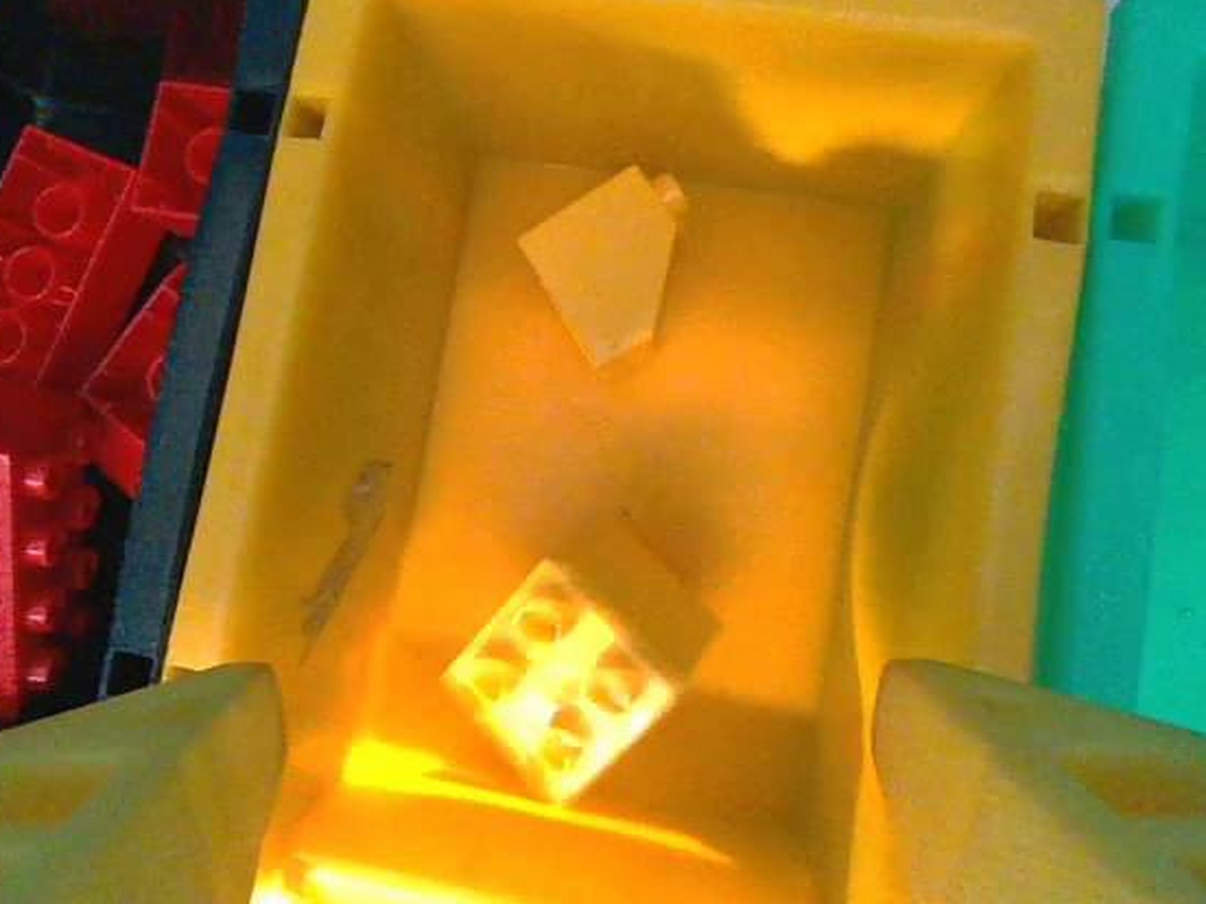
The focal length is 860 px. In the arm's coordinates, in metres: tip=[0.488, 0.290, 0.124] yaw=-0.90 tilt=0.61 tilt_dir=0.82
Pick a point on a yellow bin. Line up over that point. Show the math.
Yellow bin: at (715, 53)
Going straight down, the gripper lands at: (606, 641)
Offset right in the picture: about 0.019 m
Offset up in the picture: about 0.097 m
Picture right, in the arm's axes = (cos(yaw), sin(yaw)) = (cos(-0.90), sin(-0.90)) = (0.622, -0.783)
Picture up, in the arm's axes = (-sin(yaw), cos(yaw)) = (0.783, 0.622)
Move = offset right * picture right + offset up * picture up = 0.019 * (0.622, -0.783) + 0.097 * (0.783, 0.622) = (0.088, 0.045) m
New position = tip + move = (0.488, 0.290) + (0.088, 0.045) = (0.576, 0.335) m
Distance to move = sqrt(0.088^2 + 0.045^2) = 0.099 m
Lined up before the move (within 0.02 m)? 0.099 >= 0.02, so no
